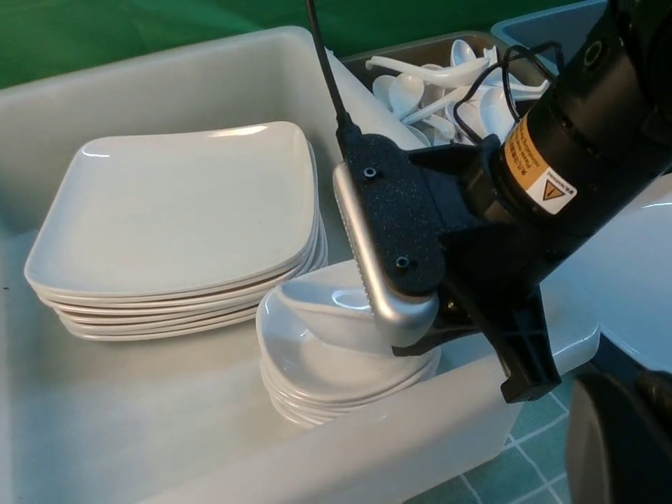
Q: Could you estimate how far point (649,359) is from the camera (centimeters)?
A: 49.4 cm.
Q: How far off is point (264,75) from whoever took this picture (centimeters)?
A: 71.3 cm.
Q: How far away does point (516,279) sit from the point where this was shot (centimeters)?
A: 27.7 cm.
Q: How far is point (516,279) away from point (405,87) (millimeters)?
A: 490 mm.
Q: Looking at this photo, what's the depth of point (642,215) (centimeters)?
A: 63.0 cm.
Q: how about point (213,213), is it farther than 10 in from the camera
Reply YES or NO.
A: YES.
